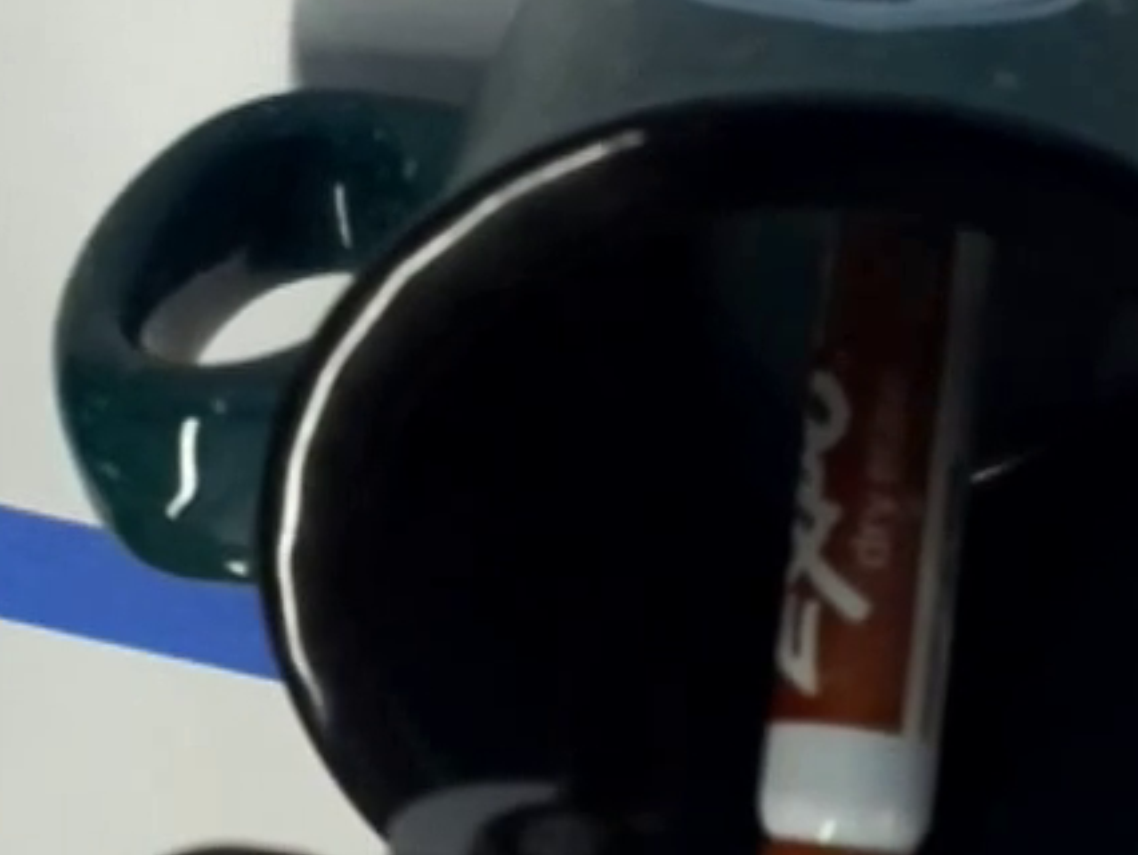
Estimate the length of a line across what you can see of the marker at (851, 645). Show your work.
True size: about 1.6 cm
Endpoints: (777, 638), (948, 655)
Size in the image = sqrt((948 - 777)^2 + (655 - 638)^2) = 172 px
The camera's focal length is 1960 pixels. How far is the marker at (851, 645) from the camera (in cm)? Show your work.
Depth = focal length * true size / size in the image = 1960 * 1.6 / 172 = 18.2 cm
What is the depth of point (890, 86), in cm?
14.2
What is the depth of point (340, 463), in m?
0.163
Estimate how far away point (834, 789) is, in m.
0.182
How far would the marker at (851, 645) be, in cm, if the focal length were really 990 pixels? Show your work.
Depth = focal length * true size / size in the image = 990 * 1.6 / 172 = 9.2 cm
